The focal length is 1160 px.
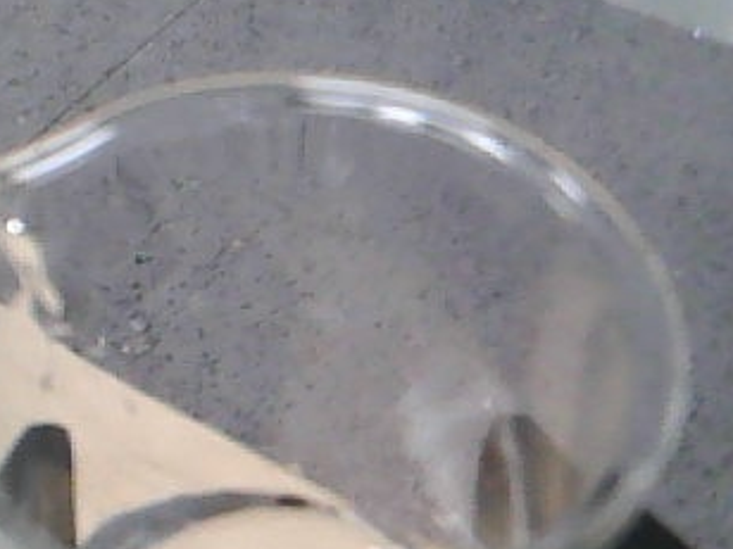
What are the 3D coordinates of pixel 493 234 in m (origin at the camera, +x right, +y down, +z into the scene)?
(0.010, -0.003, 0.089)

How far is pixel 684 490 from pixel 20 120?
23.5 cm

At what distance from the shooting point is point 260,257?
0.097 metres

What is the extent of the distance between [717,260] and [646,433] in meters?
0.335

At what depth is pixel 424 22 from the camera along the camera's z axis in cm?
48.1

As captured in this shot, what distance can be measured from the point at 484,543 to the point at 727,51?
443 millimetres

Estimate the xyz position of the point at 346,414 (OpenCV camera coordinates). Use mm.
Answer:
(-2, 13, 106)

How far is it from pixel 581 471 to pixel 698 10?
1.542 feet

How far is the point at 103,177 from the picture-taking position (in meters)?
0.088

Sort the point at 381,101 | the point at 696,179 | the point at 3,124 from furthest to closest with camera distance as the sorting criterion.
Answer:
the point at 696,179 > the point at 3,124 > the point at 381,101

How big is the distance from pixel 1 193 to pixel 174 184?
13 millimetres

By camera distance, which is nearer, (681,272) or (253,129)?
(253,129)

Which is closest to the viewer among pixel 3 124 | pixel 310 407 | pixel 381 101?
pixel 381 101

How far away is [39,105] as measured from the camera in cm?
38.9

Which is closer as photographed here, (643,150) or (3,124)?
(3,124)

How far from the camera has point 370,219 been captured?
0.302 feet

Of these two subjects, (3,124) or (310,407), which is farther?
(3,124)

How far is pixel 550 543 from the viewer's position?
0.312ft

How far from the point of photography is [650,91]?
1.557 feet

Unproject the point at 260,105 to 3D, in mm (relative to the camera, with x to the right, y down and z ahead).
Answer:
(-8, -13, 86)

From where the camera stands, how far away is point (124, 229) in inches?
3.62

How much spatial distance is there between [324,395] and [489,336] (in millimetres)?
18

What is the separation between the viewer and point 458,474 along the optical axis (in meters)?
0.107
